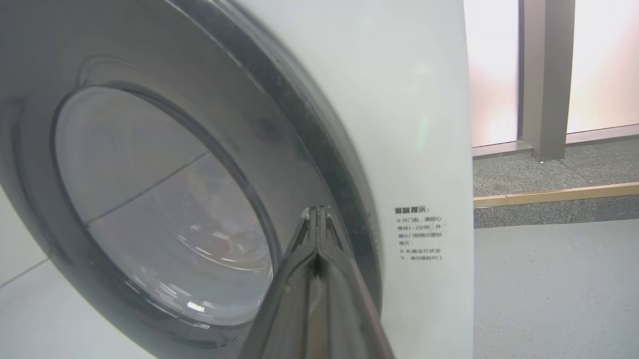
Between pixel column 564, row 242 and pixel column 349, row 49, what's closest to the camera?
Answer:
Pixel column 349, row 49
Straight-line distance, pixel column 353, row 63 to pixel column 564, row 242?
Answer:
Approx. 91.6 centimeters
Find the distance between pixel column 353, row 63 and the camera.
Answer:
Approx. 13.4 centimeters
Estimate how far from the lens pixel column 493, row 193 is.
Answer:
Approx. 78.6 centimeters
Pixel column 461, row 154 or pixel column 581, row 20, which one's closer?
Answer:
Pixel column 461, row 154
